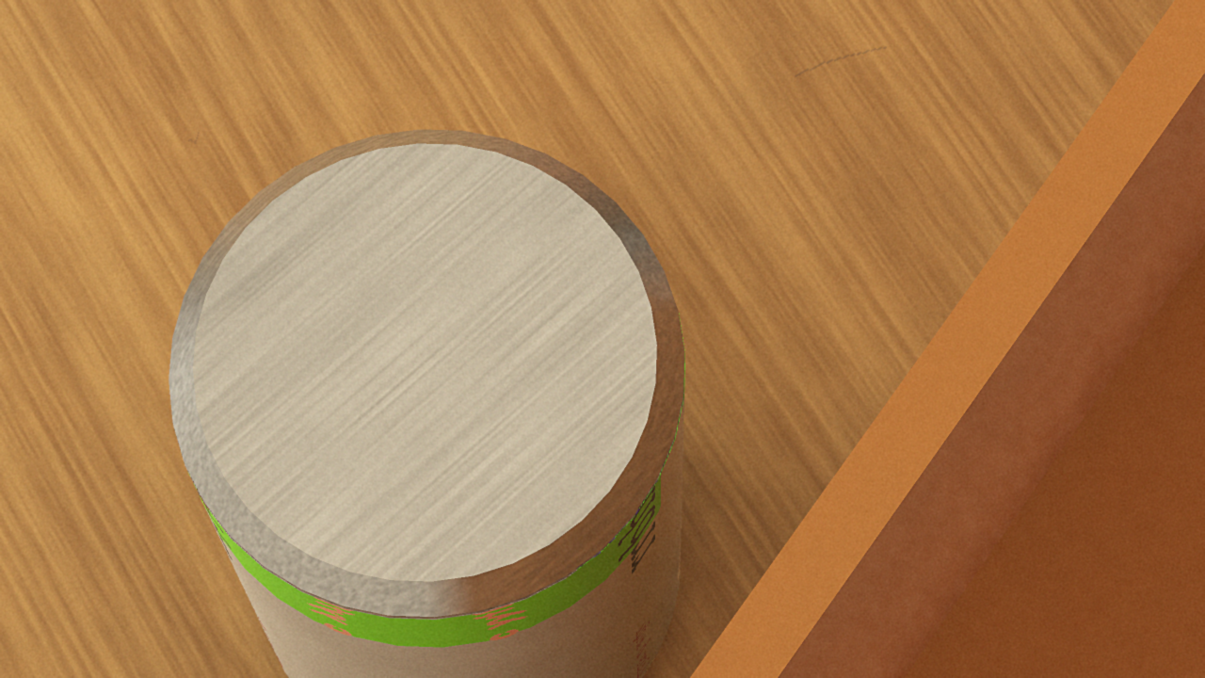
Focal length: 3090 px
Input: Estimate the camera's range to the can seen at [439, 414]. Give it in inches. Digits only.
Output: 17.2
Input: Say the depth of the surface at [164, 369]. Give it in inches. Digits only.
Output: 21.9
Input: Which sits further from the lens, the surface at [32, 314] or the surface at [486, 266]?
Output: surface at [32, 314]
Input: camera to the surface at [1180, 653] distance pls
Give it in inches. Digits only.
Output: 20.9
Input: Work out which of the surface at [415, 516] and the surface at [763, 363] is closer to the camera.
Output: surface at [415, 516]
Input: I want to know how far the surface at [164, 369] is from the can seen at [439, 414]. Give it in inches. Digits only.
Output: 5.2
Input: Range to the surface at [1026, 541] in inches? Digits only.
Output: 21.2
